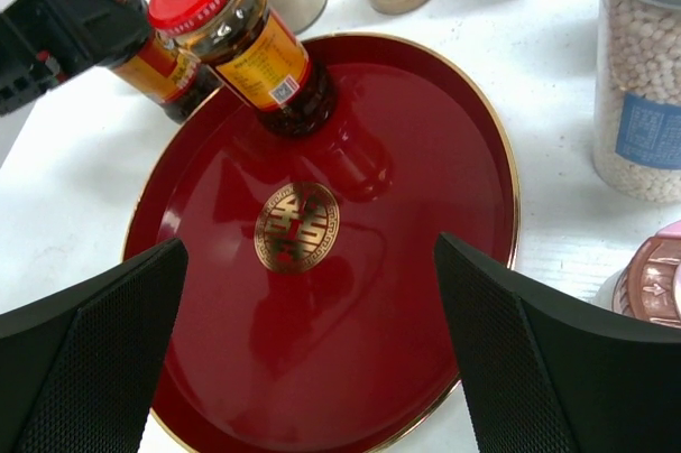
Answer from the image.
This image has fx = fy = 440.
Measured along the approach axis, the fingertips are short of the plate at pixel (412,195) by 96 millimetres.
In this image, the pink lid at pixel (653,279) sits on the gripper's right.
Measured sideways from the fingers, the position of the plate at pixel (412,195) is 62 millimetres to the right.
